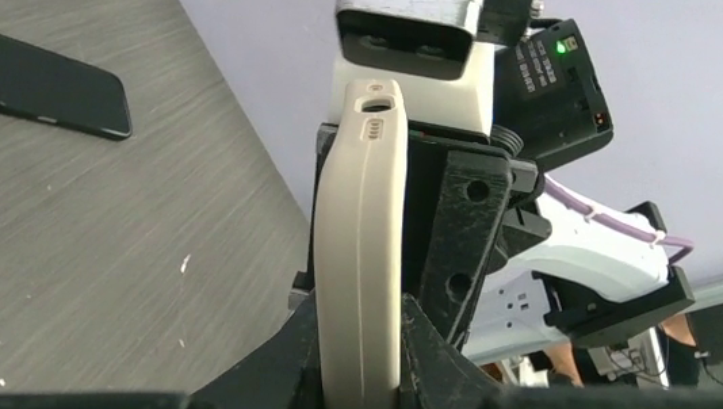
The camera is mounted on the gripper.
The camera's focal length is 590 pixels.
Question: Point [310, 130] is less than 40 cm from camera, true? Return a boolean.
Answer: False

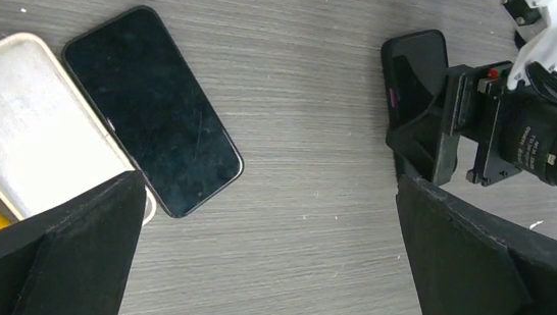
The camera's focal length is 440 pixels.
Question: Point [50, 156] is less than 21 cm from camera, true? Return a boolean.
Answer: False

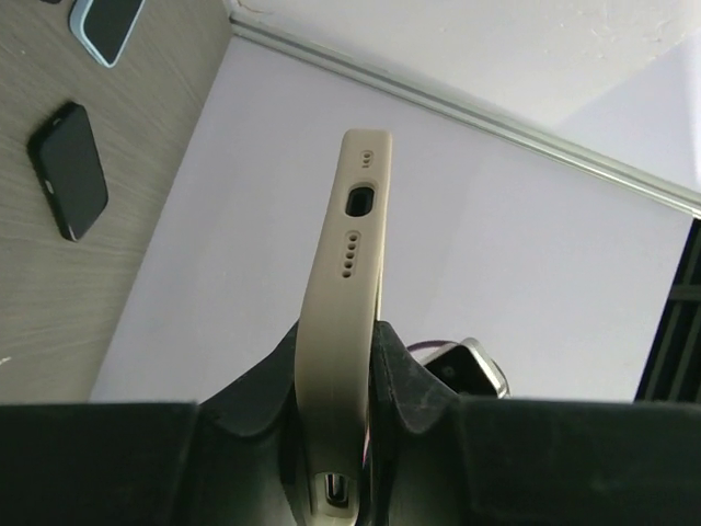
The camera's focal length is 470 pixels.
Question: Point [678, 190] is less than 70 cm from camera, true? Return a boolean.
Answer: False

